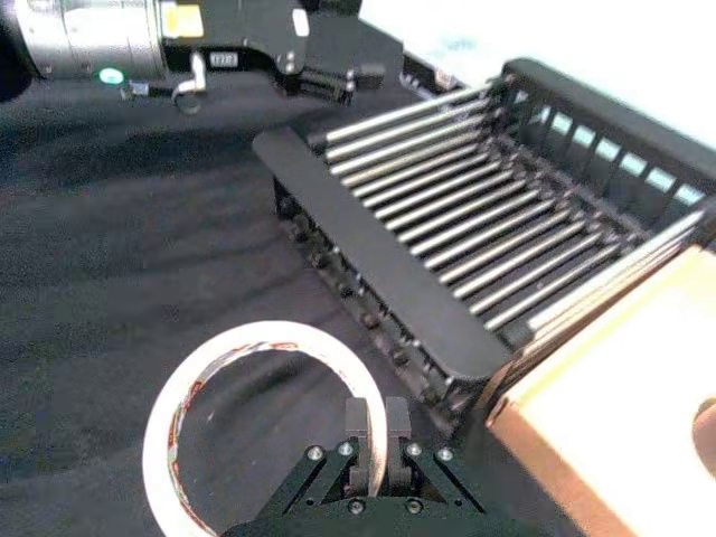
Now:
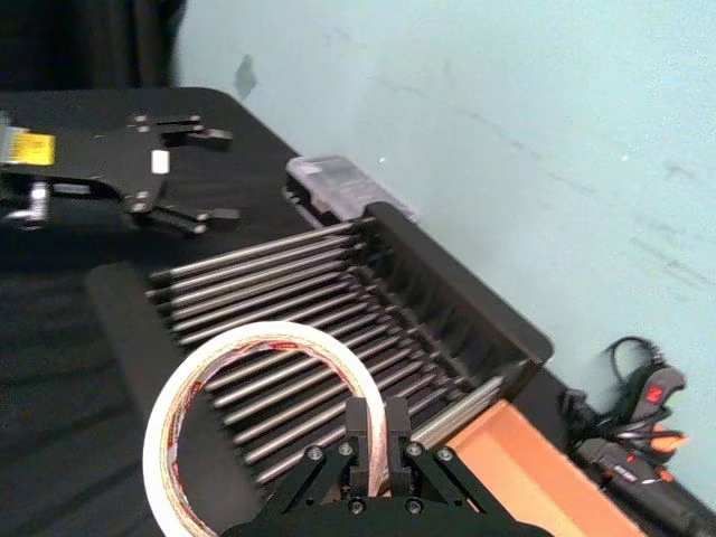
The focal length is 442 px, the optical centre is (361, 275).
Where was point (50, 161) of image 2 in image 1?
[201, 32]
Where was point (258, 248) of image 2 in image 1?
[403, 114]
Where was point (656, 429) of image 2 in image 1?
out of view
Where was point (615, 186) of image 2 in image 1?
out of view
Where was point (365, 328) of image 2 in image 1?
[513, 196]
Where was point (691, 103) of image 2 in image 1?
out of view
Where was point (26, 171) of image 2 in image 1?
[184, 44]
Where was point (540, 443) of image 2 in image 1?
out of view
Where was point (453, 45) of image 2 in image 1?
out of view
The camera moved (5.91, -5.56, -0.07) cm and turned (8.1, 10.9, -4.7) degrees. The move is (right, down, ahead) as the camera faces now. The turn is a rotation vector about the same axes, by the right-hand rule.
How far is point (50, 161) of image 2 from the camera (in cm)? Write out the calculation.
Match in image 1: (201, 32)
Lens distortion: small
Corrected for the turn = (201, 32) rotated by (-8.1, -10.9, 4.7) degrees = (132, 76)
Disparity in y = 76 - 161 = -85 px
Pixels from centre = 76 - 275 = -199 px
Depth = (focal length · move down - pixels from centre · move ahead) / disparity = (442 · (-5.56) - (-199) · (-0.07)) / (-85) = (-2457.52 - 13.93) / (-85) = -2471.45 / (-85) = 29.1 cm
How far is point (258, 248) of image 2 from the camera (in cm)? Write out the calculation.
Match in image 1: (403, 114)
Lens distortion: small
Corrected for the turn = (403, 114) rotated by (-8.1, -10.9, 4.7) degrees = (329, 183)
Disparity in x = 329 - 258 = 71 px
Pixels from centre = 329 - 361 = -32 px
Depth = (focal length · move right - pixels from centre · move ahead) / disparity = (442 · 5.91 - (-32) · (-0.07)) / 71 = (2612.22 - 2.24) / 71 = 2609.98 / 71 = 36.8 cm
